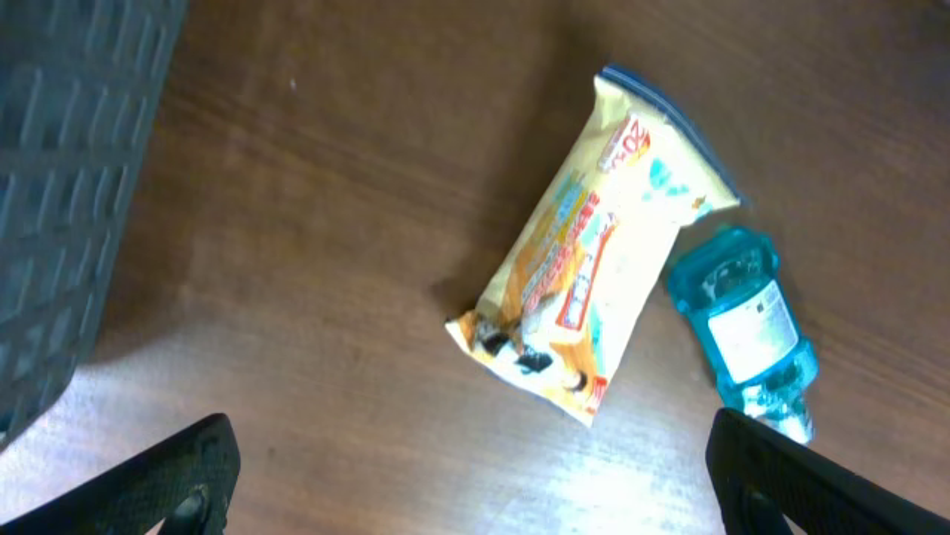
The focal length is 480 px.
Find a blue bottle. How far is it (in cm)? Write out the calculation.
Position in the image: (728, 294)
Edges: (712, 363), (796, 321)
Size in pixels = sqrt((796 - 712)^2 + (363 - 321)^2) = 94 px
Physical size ≈ 6.9 cm
Distance from the camera = focal length * physical size / size in pixels = 480 * 6.9 / 94 = 35.2 cm
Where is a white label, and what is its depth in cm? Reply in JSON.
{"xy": [753, 329], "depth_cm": 34.1}
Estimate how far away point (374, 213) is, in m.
0.318
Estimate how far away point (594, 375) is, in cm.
33.0
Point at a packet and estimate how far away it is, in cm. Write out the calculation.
Position in the image: (639, 185)
Edges: (506, 381), (683, 116)
Size in pixels = sqrt((683 - 506)^2 + (381 - 116)^2) = 319 px
Physical size ≈ 20.1 cm
Distance from the camera = focal length * physical size / size in pixels = 480 * 20.1 / 319 = 30.2 cm
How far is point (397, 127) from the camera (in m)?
0.310
